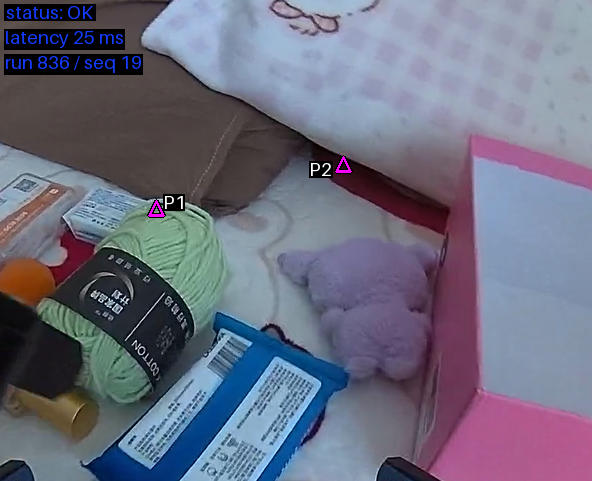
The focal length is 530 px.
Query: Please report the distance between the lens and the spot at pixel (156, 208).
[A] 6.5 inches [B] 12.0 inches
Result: [B] 12.0 inches
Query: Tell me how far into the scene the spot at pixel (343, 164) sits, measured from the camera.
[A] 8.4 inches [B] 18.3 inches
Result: [B] 18.3 inches
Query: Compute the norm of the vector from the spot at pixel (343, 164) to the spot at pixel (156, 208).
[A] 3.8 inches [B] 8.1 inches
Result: [B] 8.1 inches
